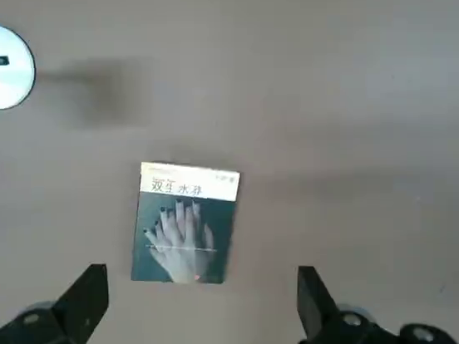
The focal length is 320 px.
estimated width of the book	7 in.
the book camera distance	22 in.
